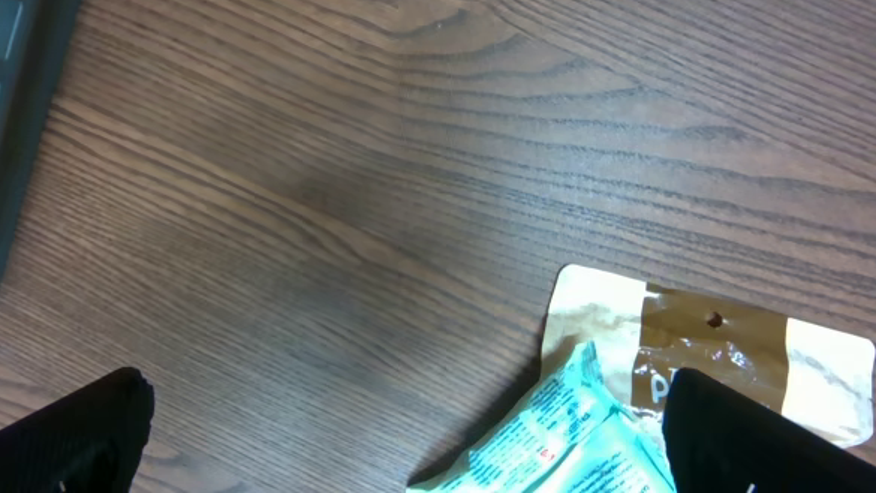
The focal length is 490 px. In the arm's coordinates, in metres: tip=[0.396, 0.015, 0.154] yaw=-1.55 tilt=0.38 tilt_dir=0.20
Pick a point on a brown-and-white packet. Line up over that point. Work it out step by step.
Brown-and-white packet: at (792, 363)
Spot straight below the gripper: (419, 263)
Offset right in the picture ≈ 0.185 m
Offset up in the picture ≈ -0.045 m
Picture right, in the arm's axes = (cos(yaw), sin(yaw)) = (cos(-1.55), sin(-1.55)) = (0.021, -1.000)
Picture up, in the arm's axes = (-sin(yaw), cos(yaw)) = (1.000, 0.021)
Move = offset right × picture right + offset up × picture up = 0.185 × (0.021, -1.000) + (-0.045) × (1.000, 0.021) = (-0.041, -0.186) m
New position = tip + move = (0.396, 0.015) + (-0.041, -0.186) = (0.355, -0.171) m
Distance to move = √((-0.041)² + (-0.186)²) = 0.190 m
Lined up to begin with (within 0.02 m)? 0.190 ≥ 0.02, so no
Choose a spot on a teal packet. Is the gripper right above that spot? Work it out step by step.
Teal packet: at (569, 445)
Spot straight below the gripper: (419, 263)
Offset right in the picture ≈ 0.071 m
Offset up in the picture ≈ -0.078 m
Picture right, in the arm's axes = (cos(yaw), sin(yaw)) = (cos(-1.55), sin(-1.55)) = (0.021, -1.000)
Picture up, in the arm's axes = (-sin(yaw), cos(yaw)) = (1.000, 0.021)
Move = offset right × picture right + offset up × picture up = 0.071 × (0.021, -1.000) + (-0.078) × (1.000, 0.021) = (-0.077, -0.073) m
New position = tip + move = (0.396, 0.015) + (-0.077, -0.073) = (0.319, -0.058) m
Distance to move = √((-0.077)² + (-0.073)²) = 0.106 m
Lined up (within 0.02 m)? 0.106 ≥ 0.02, so no
